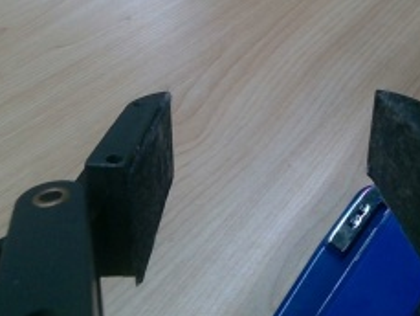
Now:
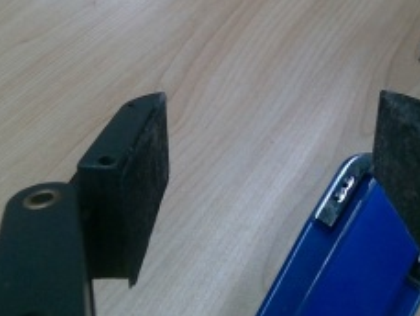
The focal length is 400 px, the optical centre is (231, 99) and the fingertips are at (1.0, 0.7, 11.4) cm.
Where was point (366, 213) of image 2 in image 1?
[380, 240]
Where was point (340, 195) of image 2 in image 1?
[354, 221]
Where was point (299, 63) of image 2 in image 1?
[321, 93]
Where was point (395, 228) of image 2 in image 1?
[408, 257]
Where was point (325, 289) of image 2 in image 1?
[335, 311]
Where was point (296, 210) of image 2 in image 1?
[309, 233]
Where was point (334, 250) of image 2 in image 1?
[346, 274]
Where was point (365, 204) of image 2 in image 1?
[379, 232]
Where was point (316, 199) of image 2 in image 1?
[330, 224]
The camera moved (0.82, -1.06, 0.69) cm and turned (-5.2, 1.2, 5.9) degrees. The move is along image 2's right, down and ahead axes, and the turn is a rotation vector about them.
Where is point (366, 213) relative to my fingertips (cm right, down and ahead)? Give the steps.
In image 1: (380, 240)
Lens distortion: small
Corrected for the turn = (380, 240) rotated by (5.2, -1.2, -5.9) degrees = (378, 185)
Parallax in y = 185 - 213 = -28 px
Pixels from centre = 185 - 99 = 86 px
Depth = (focal length × move down - pixels from centre × move ahead) / parallax = (400 × (-1.06) - 86 × 0.69) / (-28) = (-424 - 59.34) / (-28) = -483.34 / (-28) = 17.3 cm
Right of the camera = (x - centre x) × depth / focal length = (366 - 231) × 17.3 / 400 = 5.8 cm
Down from the camera = (y - centre y) × depth / focal length = (213 - 99) × 17.3 / 400 = 4.9 cm
From the fingertips = (right, down, depth) - fingertips = (5.8, 4.9, 17.3) - (1.0, 0.7, 11.4) = (4.8, 4.2, 5.9) cm
Between the fingers? no
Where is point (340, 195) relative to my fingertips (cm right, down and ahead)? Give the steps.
In image 1: (354, 221)
Lens distortion: small
Corrected for the turn = (354, 221) rotated by (5.2, -1.2, -5.9) degrees = (352, 169)
Parallax in y = 169 - 195 = -26 px
Pixels from centre = 169 - 99 = 70 px
Depth = (focal length × move down - pixels from centre × move ahead) / parallax = (400 × (-1.06) - 70 × 0.69) / (-26) = (-424 - 48.3) / (-26) = -472.3 / (-26) = 18.2 cm
Right of the camera = (x - centre x) × depth / focal length = (340 - 231) × 18.2 / 400 = 5.0 cm
Down from the camera = (y - centre y) × depth / focal length = (195 - 99) × 18.2 / 400 = 4.4 cm
From the fingertips = (right, down, depth) - fingertips = (5.0, 4.4, 18.2) - (1.0, 0.7, 11.4) = (4.0, 3.7, 6.8) cm
Between the fingers? no
